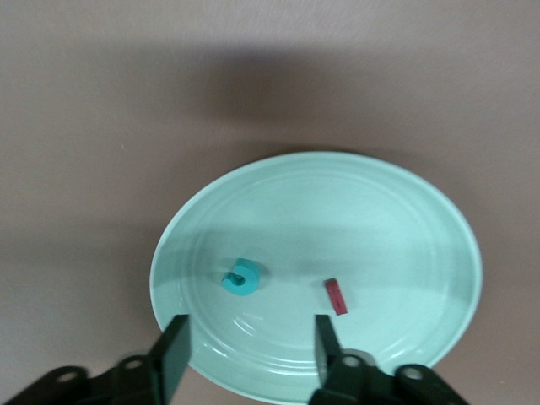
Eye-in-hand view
[INFO] the green plate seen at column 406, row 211 left/right from fingers: right by 3 inches
[INFO] the green plate along-axis distance ahead of gripper: 1 inch
